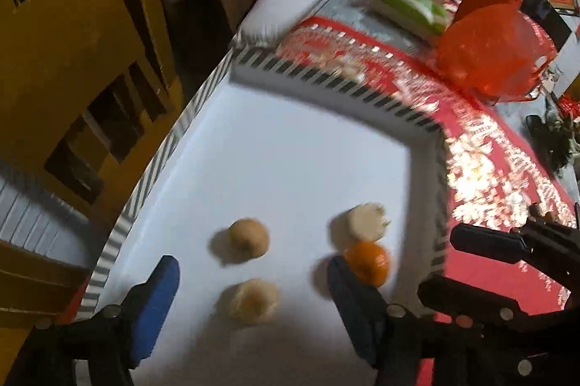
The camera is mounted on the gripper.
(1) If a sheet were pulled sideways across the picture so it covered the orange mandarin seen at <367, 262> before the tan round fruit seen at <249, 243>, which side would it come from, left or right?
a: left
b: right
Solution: b
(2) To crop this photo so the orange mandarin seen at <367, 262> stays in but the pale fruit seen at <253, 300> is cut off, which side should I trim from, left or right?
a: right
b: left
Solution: b
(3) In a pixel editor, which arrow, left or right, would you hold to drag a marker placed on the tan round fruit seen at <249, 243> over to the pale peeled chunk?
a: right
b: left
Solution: a
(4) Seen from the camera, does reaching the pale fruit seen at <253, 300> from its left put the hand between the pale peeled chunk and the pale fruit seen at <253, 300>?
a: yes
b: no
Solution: b
